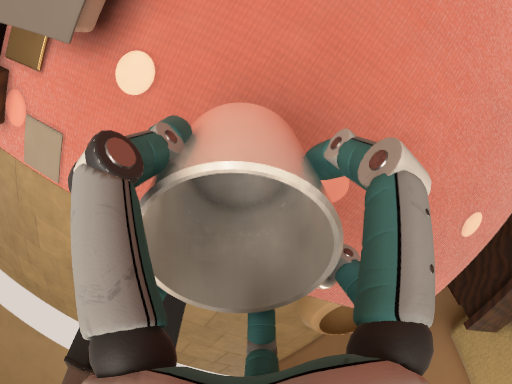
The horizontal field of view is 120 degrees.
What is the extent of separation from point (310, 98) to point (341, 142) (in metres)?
0.17

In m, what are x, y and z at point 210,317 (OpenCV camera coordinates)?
(-0.365, 1.006, 1.768)

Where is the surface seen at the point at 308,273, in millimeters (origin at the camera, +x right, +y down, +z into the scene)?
(26, 41, 117)

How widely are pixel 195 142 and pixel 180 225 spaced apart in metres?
0.07

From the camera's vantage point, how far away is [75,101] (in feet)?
0.77

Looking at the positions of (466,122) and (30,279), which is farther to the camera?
(30,279)

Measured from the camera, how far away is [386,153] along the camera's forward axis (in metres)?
0.06

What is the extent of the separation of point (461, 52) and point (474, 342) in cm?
130.4

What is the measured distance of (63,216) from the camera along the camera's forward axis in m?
1.30

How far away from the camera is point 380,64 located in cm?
21.7

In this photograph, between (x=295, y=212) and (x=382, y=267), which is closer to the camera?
(x=382, y=267)

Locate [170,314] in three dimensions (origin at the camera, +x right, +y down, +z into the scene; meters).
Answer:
(-0.277, 0.397, 0.695)

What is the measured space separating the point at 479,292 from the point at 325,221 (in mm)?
867

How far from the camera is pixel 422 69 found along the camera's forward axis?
214 mm

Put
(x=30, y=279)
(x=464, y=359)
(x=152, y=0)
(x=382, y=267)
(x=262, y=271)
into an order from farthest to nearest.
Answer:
1. (x=30, y=279)
2. (x=464, y=359)
3. (x=152, y=0)
4. (x=262, y=271)
5. (x=382, y=267)

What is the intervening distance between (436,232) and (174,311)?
76.0 cm

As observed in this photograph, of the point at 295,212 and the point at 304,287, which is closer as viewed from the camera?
the point at 304,287

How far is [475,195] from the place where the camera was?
0.30m

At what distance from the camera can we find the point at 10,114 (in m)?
0.23

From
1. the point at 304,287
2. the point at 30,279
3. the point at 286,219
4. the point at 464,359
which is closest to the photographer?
the point at 304,287

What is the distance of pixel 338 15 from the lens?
0.638ft

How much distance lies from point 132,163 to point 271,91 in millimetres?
207

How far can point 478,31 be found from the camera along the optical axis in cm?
17.5
